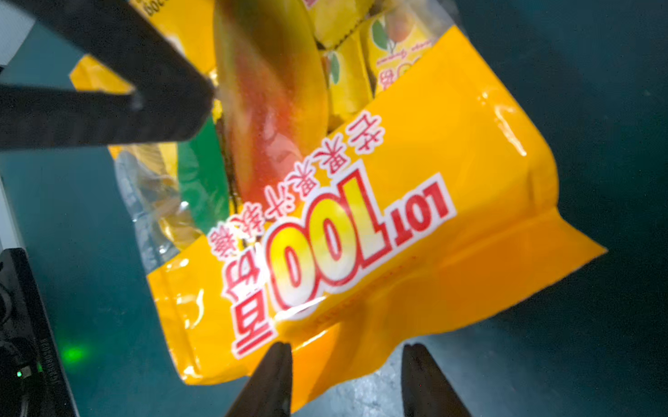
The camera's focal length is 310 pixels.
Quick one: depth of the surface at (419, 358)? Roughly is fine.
8 cm

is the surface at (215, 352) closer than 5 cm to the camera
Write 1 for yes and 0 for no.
0

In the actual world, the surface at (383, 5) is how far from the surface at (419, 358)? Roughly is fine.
10 cm

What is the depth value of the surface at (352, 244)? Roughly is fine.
9 cm

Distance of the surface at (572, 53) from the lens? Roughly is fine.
13 cm

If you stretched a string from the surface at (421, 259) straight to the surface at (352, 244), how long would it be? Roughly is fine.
2 cm

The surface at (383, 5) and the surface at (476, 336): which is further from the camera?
The surface at (476, 336)

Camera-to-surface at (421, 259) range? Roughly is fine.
9 cm

